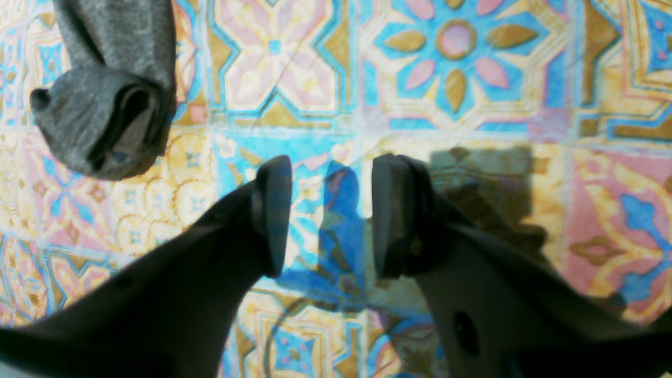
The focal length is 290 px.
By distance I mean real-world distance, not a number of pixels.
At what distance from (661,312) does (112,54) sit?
0.346 meters

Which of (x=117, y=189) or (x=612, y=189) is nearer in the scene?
(x=612, y=189)

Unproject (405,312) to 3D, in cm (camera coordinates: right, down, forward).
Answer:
(3.9, 7.5, 17.5)

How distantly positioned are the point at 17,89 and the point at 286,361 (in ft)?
0.986

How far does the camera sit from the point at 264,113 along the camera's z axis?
0.176 m

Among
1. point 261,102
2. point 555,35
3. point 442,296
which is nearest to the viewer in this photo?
point 442,296

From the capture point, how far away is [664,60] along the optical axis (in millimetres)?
123

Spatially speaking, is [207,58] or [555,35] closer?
[555,35]

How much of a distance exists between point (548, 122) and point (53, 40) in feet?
1.069

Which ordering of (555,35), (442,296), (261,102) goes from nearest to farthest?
(442,296) < (555,35) < (261,102)

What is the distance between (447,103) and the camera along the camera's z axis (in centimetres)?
14.8

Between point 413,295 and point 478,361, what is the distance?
0.108 metres

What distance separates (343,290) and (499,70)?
151 millimetres

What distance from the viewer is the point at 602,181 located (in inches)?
5.39

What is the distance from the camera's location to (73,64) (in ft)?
0.637

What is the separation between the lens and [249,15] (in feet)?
0.544

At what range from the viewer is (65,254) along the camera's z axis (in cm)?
24.0

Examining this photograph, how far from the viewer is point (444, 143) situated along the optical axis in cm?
15.2

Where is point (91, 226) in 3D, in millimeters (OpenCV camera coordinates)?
(-202, 28, 227)

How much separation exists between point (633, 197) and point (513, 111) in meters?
0.070

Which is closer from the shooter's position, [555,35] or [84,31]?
[555,35]

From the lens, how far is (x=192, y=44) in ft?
0.585

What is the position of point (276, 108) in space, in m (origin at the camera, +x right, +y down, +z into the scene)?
(-0.039, -0.050, 0.173)
